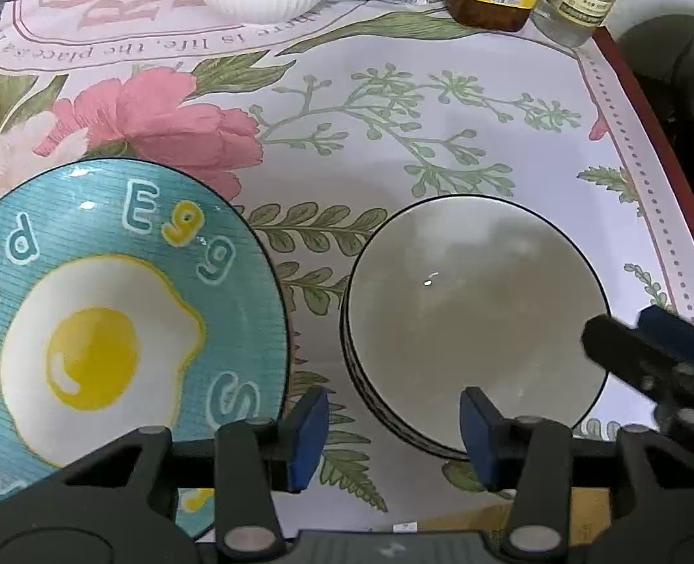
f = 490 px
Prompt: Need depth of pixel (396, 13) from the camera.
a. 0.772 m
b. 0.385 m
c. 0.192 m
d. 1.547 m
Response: b

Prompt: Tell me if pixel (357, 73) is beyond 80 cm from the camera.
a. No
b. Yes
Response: a

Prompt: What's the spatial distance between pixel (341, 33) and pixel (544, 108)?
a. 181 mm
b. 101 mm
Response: a

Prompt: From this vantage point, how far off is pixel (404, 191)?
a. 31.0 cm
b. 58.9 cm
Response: a

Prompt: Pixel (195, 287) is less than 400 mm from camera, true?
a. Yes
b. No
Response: a

